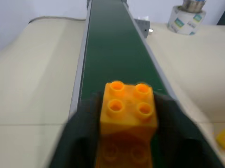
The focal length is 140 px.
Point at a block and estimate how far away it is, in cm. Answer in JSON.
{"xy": [128, 108], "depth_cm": 8.2}
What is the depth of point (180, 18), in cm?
39.8
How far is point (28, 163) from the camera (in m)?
0.145
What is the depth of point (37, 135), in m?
0.167
